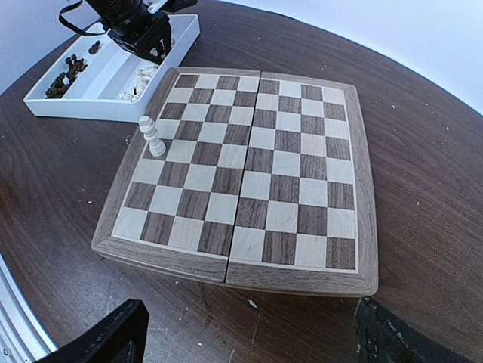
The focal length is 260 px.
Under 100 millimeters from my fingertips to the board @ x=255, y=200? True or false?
false
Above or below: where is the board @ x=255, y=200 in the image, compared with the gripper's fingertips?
above
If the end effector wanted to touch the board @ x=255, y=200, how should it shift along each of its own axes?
right 8 millimeters, then down 32 millimeters, then forward 158 millimeters
